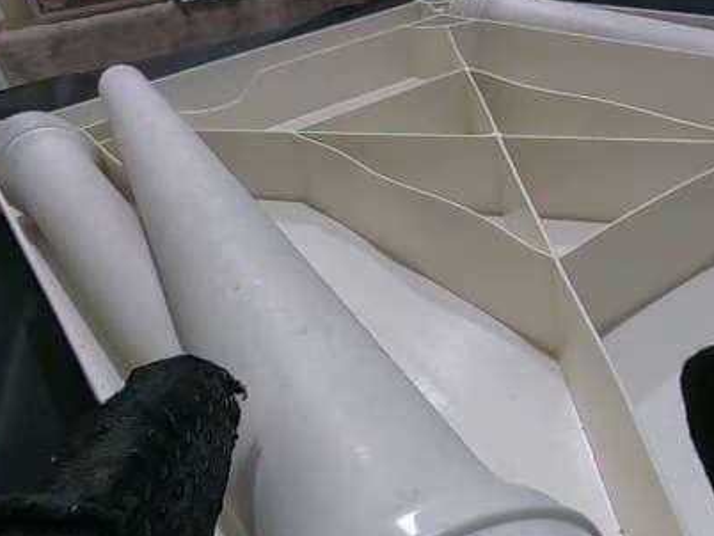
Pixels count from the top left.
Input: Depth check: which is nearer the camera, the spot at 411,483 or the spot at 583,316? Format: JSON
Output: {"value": "spot at 411,483"}
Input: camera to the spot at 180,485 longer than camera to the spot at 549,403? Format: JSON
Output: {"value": false}
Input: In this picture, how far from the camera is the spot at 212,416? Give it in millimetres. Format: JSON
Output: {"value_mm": 90}
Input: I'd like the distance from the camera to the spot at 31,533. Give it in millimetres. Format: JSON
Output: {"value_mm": 61}
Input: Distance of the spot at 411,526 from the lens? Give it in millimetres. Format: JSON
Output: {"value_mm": 87}
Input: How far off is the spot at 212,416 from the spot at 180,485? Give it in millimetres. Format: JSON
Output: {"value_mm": 14}
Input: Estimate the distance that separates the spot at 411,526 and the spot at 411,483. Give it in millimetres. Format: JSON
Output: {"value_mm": 11}
